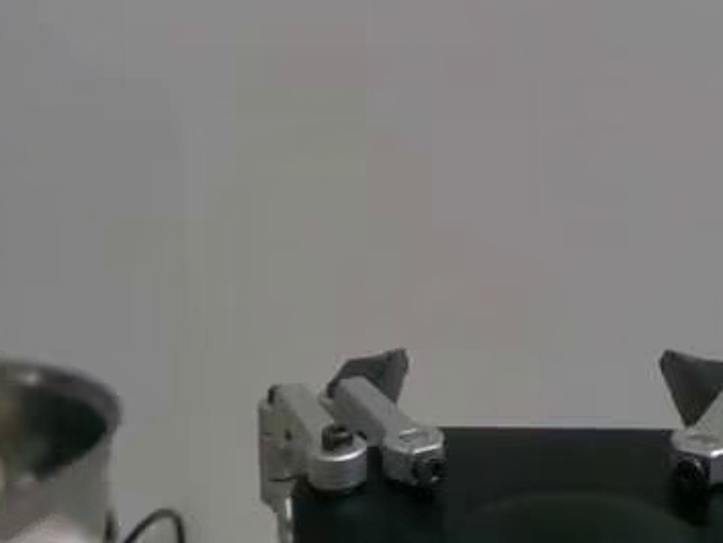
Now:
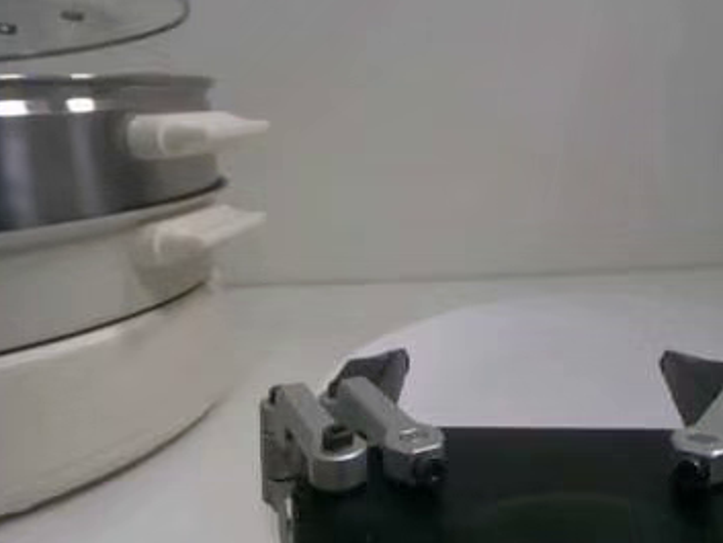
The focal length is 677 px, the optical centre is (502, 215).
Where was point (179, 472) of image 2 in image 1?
out of view
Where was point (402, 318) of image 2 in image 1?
out of view
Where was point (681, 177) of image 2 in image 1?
out of view
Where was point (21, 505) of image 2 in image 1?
out of view
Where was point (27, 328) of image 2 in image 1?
out of view
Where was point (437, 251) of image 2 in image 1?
out of view
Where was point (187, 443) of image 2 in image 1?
out of view
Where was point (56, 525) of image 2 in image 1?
out of view
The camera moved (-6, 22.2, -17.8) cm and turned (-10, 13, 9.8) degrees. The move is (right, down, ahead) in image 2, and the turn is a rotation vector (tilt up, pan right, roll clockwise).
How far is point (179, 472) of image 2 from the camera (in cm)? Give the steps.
Same point in image 1: out of view, so can't triangulate
Depth by eye ~ 38.2 cm
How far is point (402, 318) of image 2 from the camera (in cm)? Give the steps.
Same point in image 1: out of view, so can't triangulate
Depth by eye ~ 63.8 cm
